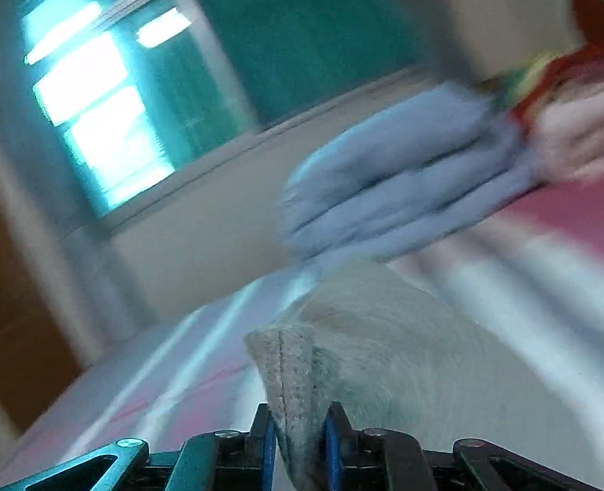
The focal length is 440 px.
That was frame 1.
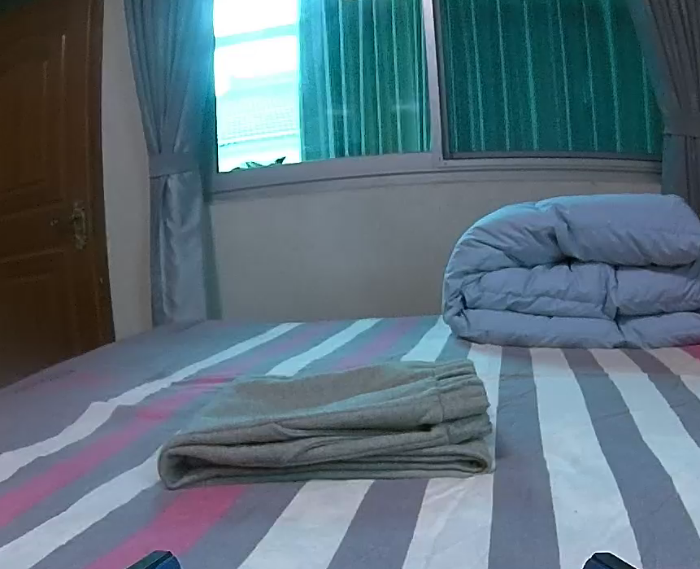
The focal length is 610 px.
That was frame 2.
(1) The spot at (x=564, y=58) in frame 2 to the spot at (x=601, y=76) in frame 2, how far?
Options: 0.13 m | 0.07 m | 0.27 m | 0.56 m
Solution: 0.13 m
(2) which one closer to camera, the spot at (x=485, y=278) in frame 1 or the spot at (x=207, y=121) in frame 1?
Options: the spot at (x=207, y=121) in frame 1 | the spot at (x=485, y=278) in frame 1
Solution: the spot at (x=485, y=278) in frame 1
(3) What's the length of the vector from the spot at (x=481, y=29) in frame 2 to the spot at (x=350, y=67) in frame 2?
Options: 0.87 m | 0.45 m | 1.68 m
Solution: 0.45 m
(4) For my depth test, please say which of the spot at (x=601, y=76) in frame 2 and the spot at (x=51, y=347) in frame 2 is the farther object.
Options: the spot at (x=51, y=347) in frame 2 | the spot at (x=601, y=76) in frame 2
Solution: the spot at (x=51, y=347) in frame 2
